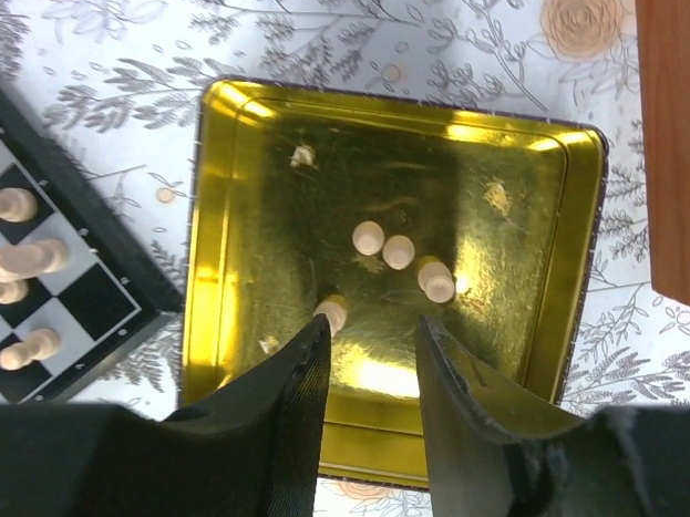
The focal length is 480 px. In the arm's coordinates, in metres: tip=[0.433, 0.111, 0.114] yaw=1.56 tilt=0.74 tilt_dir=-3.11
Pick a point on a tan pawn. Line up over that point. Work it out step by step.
Tan pawn: pixel (38, 347)
Spot straight below the gripper: (384, 273)
Offset right in the image ≈ -0.176 m
Offset up in the image ≈ -0.034 m
Image right, in the arm's axes = (cos(yaw), sin(yaw)) = (cos(1.56), sin(1.56)) = (0.011, 1.000)
Image up, in the arm's axes = (-sin(yaw), cos(yaw)) = (-1.000, 0.011)
Move = offset right * image right + offset up * image up = -0.176 * (0.011, 1.000) + (-0.034) * (-1.000, 0.011) = (0.032, -0.176) m
Goal = tip + move = (0.433, 0.111) + (0.032, -0.176) = (0.465, -0.065) m
Length of the move = sqrt(0.032^2 + (-0.176)^2) = 0.179 m
Lined up before moving (within 0.02 m)? 0.179 >= 0.02, so no
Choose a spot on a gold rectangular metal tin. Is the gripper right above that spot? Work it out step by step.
Gold rectangular metal tin: pixel (471, 181)
Spot straight below the gripper: (384, 273)
Offset right in the image ≈ 0.044 m
Offset up in the image ≈ 0.047 m
Image right, in the arm's axes = (cos(yaw), sin(yaw)) = (cos(1.56), sin(1.56)) = (0.011, 1.000)
Image up, in the arm's axes = (-sin(yaw), cos(yaw)) = (-1.000, 0.011)
Move = offset right * image right + offset up * image up = 0.044 * (0.011, 1.000) + 0.047 * (-1.000, 0.011) = (-0.047, 0.045) m
Goal = tip + move = (0.433, 0.111) + (-0.047, 0.045) = (0.386, 0.156) m
Length of the move = sqrt((-0.047)^2 + 0.045^2) = 0.065 m
Lined up (within 0.02 m)? 0.065 >= 0.02, so no
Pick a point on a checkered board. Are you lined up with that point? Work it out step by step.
Checkered board: pixel (103, 300)
Spot straight below the gripper: (384, 273)
Offset right in the image ≈ -0.146 m
Offset up in the image ≈ -0.013 m
Image right, in the arm's axes = (cos(yaw), sin(yaw)) = (cos(1.56), sin(1.56)) = (0.011, 1.000)
Image up, in the arm's axes = (-sin(yaw), cos(yaw)) = (-1.000, 0.011)
Move = offset right * image right + offset up * image up = -0.146 * (0.011, 1.000) + (-0.013) * (-1.000, 0.011) = (0.011, -0.146) m
Goal = tip + move = (0.433, 0.111) + (0.011, -0.146) = (0.444, -0.035) m
Length of the move = sqrt(0.011^2 + (-0.146)^2) = 0.146 m
Lined up (within 0.02 m)? 0.146 >= 0.02, so no
